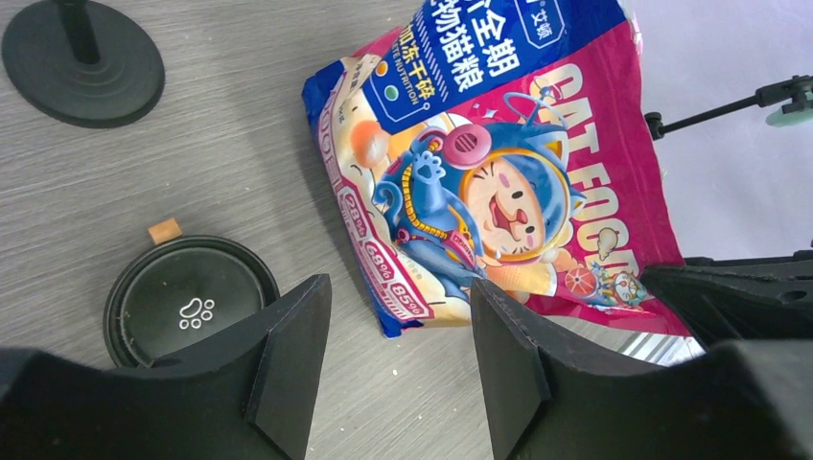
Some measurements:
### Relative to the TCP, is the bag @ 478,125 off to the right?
Yep.

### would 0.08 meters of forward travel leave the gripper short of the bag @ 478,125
Yep.

